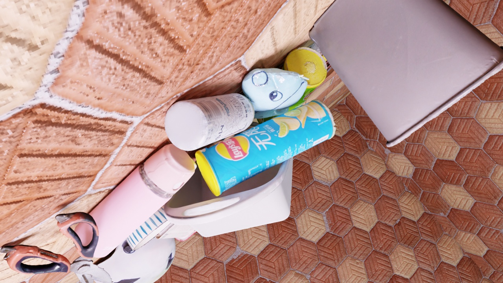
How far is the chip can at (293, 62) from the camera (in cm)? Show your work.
Edges: (302, 47), (261, 123)
Physical size across the view ≈ 16.2 cm
Size in pixels = √((302 − 261)² + (123 − 47)²) = 86 px
Focal length ≈ 360 px
Distance from the camera = focal length × physical size ÷ size in pixels = 360 × 16.2 ÷ 86 = 67.8 cm
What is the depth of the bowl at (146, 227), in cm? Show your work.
Edges: (130, 247), (165, 215)
Physical size across the view ≈ 10.1 cm
Size in pixels = √((165 − 130)² + (247 − 215)²) = 47 px
Distance from the camera = focal length × physical size ÷ size in pixels = 360 × 10.1 ÷ 47 = 77.4 cm
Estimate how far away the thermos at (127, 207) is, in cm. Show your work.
Edges: (85, 245), (184, 151)
Physical size across the view ≈ 20.4 cm
Size in pixels = √((184 − 85)² + (245 − 151)²) = 137 px
Distance from the camera = focal length × physical size ÷ size in pixels = 360 × 20.4 ÷ 137 = 53.6 cm
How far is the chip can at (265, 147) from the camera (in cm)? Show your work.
Edges: (201, 175), (330, 111)
Physical size across the view ≈ 22.0 cm
Size in pixels = √((330 − 201)² + (175 − 111)²) = 144 px
Distance from the camera = focal length × physical size ÷ size in pixels = 360 × 22.0 ÷ 144 = 55.0 cm
